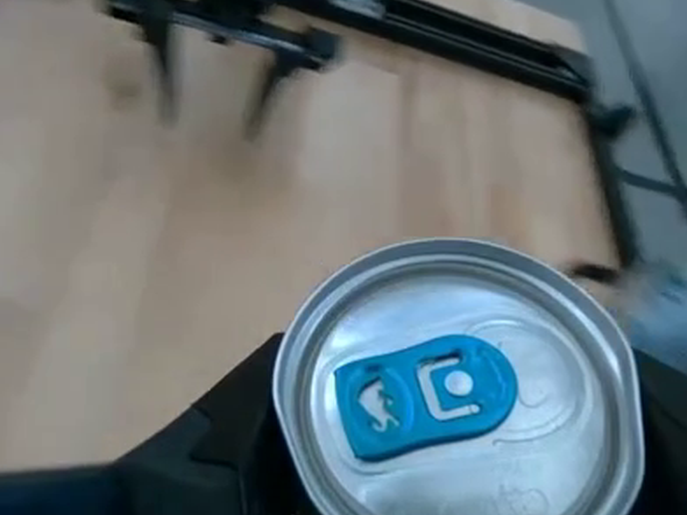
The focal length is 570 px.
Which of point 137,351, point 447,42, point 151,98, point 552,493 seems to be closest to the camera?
point 552,493

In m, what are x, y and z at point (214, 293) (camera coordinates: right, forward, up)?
(-0.092, 0.419, -0.026)

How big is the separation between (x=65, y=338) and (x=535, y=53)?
0.621m

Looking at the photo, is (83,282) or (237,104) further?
(237,104)

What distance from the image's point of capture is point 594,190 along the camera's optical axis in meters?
0.618

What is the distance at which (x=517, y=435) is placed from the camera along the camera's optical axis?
78 millimetres

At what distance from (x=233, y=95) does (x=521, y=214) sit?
29.9cm

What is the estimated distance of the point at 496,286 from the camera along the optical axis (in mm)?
92

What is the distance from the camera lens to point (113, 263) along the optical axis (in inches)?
16.16

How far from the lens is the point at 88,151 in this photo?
0.457m

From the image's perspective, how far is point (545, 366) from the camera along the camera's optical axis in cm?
8.3

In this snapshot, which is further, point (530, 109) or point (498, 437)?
point (530, 109)

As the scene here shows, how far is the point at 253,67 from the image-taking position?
0.566 metres

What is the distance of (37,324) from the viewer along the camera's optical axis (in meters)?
0.372

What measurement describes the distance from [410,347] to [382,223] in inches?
16.57

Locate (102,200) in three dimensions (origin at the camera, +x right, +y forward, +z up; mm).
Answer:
(-178, 436, 42)

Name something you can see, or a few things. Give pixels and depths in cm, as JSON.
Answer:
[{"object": "can", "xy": [458, 407], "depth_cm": 7.9}]

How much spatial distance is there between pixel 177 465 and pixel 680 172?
8.649 ft
